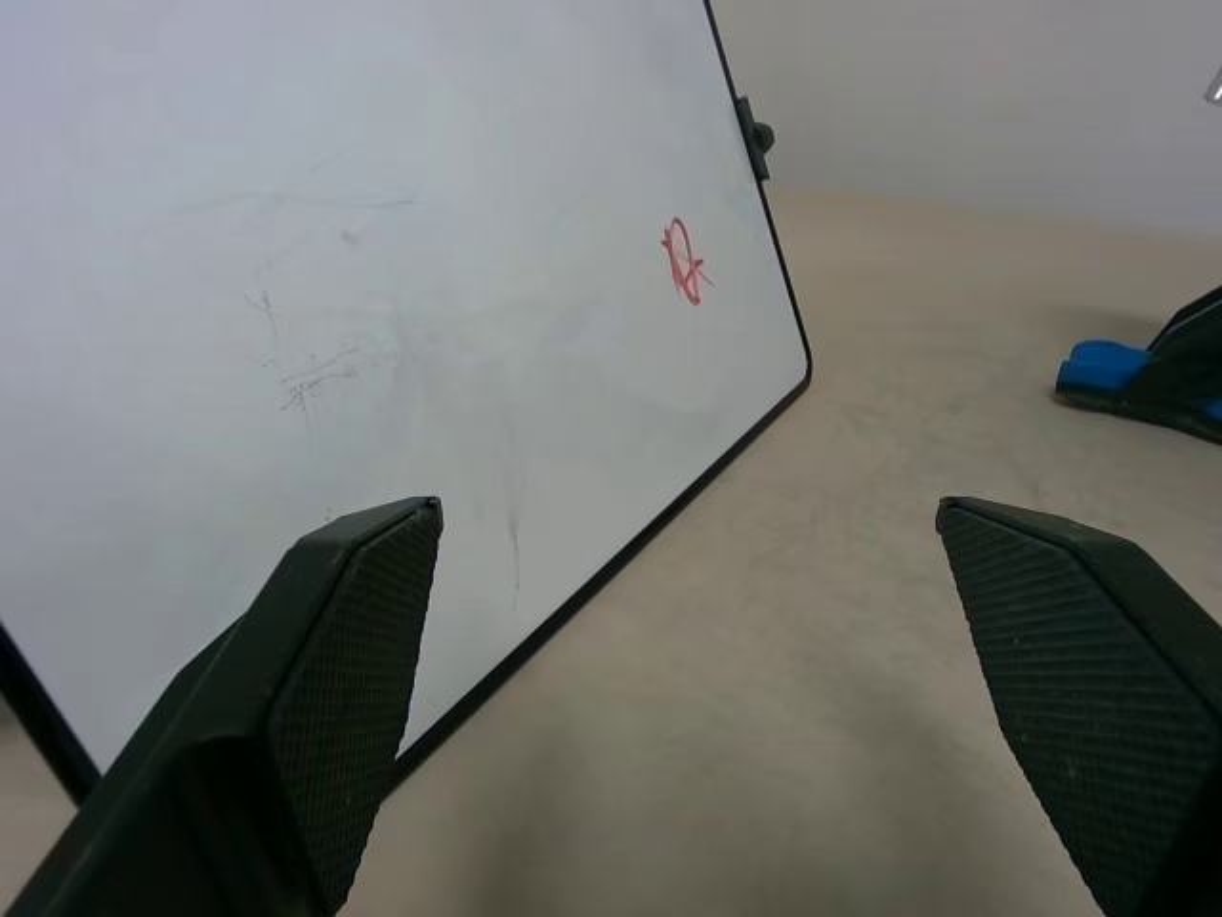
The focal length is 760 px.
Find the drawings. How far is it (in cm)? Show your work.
Location: (680, 258)
Opposite edges: (670, 221), (700, 304)
Size in pixels = sqrt((700 - 670)^2 + (304 - 221)^2) = 88 px
True size ≈ 2.9 cm
Distance from the camera = focal length * true size / size in pixels = 760 * 2.9 / 88 = 25.0 cm
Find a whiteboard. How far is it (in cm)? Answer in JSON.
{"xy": [384, 287], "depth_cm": 16.4}
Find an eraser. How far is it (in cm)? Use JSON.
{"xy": [1102, 369], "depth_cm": 28.3}
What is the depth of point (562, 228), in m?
0.205
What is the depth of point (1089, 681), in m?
0.072
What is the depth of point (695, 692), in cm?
17.9
